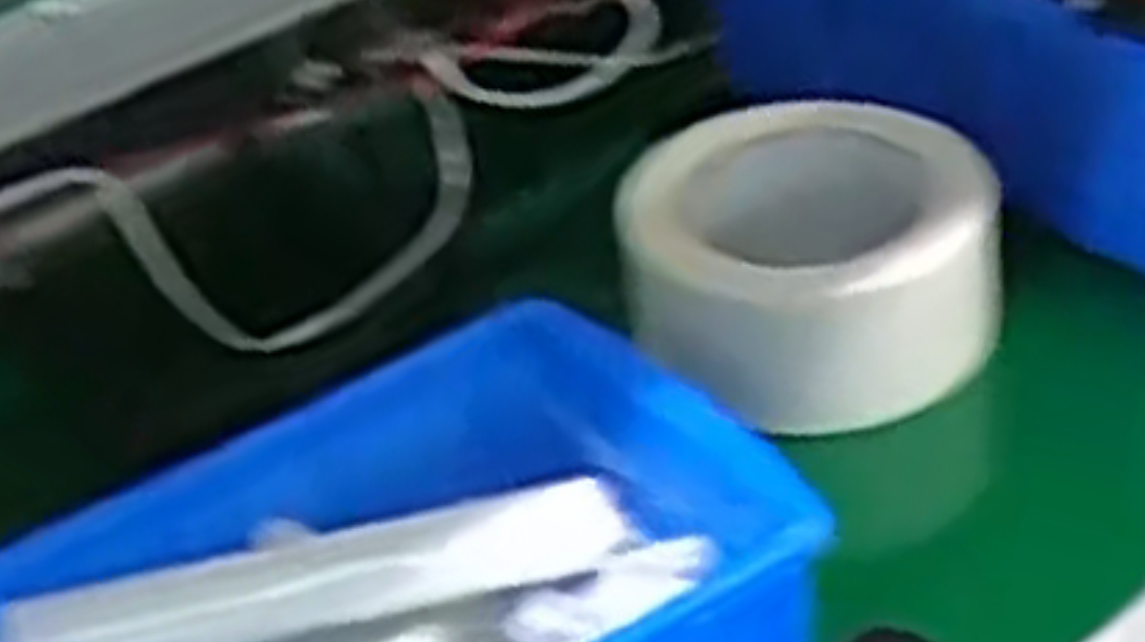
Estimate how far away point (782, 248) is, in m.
0.583
